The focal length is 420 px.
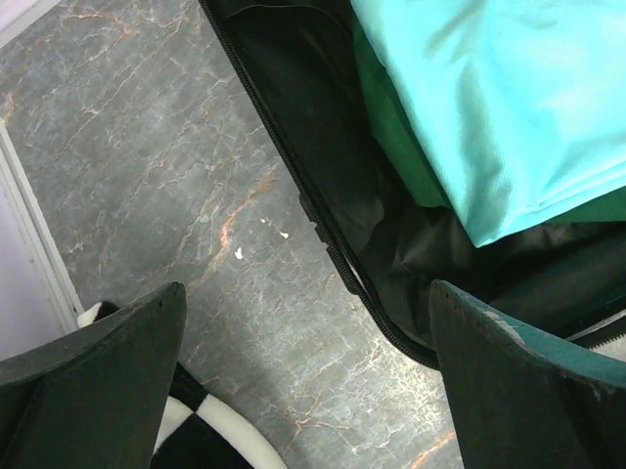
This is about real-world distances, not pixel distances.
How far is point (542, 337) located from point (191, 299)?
35.4 cm

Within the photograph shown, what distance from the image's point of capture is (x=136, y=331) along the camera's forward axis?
0.350ft

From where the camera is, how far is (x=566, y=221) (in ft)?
0.866

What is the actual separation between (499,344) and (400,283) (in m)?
0.196

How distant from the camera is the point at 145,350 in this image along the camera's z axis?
112 mm

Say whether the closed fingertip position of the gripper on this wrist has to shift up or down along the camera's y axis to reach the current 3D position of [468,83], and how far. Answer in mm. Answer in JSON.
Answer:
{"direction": "up", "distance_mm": 110}

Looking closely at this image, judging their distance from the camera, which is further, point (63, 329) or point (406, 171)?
point (63, 329)

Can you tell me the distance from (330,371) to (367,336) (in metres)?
0.047

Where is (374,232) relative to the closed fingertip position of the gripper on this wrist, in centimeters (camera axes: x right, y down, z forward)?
(4.6, -2.1, 15.3)

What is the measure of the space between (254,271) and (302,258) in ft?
0.154

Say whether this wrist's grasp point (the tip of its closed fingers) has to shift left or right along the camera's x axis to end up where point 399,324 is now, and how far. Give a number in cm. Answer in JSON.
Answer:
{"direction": "right", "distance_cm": 5.7}

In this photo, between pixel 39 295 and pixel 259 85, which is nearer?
pixel 259 85

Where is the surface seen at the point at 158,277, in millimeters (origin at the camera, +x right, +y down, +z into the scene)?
(-151, 42, 411)

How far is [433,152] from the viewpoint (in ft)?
0.874

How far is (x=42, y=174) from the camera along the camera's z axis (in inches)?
17.37

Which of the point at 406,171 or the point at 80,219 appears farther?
the point at 80,219

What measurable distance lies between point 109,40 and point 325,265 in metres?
0.310

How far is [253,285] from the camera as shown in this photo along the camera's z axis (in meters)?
0.387

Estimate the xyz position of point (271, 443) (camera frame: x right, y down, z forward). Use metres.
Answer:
(-0.039, 0.193, 0.387)

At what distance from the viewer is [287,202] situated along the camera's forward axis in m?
0.376

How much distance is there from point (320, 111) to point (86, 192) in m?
0.265

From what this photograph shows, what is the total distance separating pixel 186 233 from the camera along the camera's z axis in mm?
402

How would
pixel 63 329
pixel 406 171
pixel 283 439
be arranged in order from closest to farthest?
pixel 406 171 → pixel 283 439 → pixel 63 329

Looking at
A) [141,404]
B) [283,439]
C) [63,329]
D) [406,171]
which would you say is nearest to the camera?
[141,404]

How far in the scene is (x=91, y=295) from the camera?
0.431 m

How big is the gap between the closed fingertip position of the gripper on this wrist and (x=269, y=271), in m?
0.237

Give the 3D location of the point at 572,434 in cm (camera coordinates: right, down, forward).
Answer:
(4.1, 3.2, 6.6)
